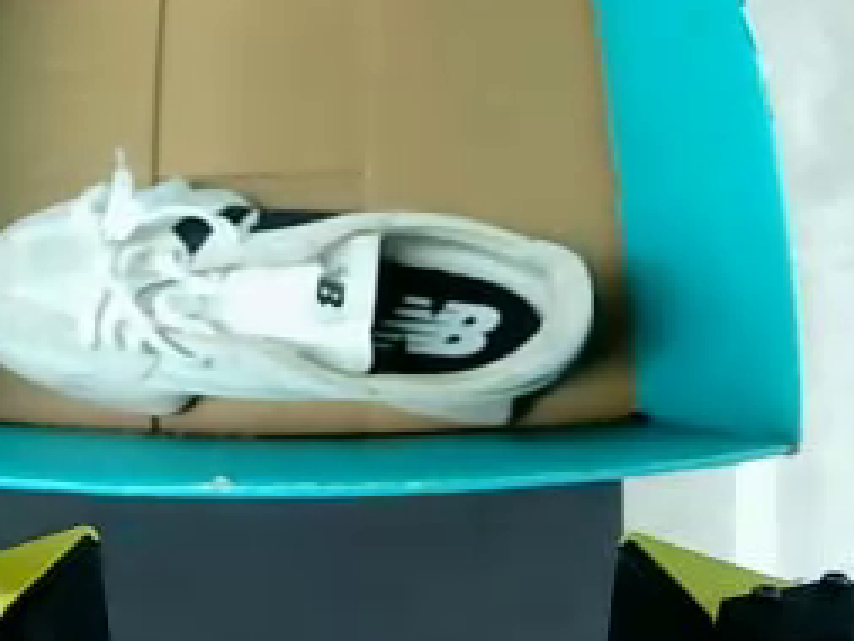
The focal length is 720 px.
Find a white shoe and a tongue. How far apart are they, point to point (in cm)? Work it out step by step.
White shoe: pixel (129, 298), depth ≈ 27.7 cm
Tongue: pixel (315, 305), depth ≈ 26.3 cm
Difference across the image ≈ 7.6 cm
Depth difference = 27.7 - 26.3 = 1.4 cm
Total distance = sqrt(difference across the image^2 + depth difference^2) = sqrt(7.6^2 + 1.4^2) = 7.7 cm
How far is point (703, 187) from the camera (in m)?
0.28
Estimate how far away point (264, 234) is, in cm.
27.4
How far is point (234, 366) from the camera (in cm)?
26.4
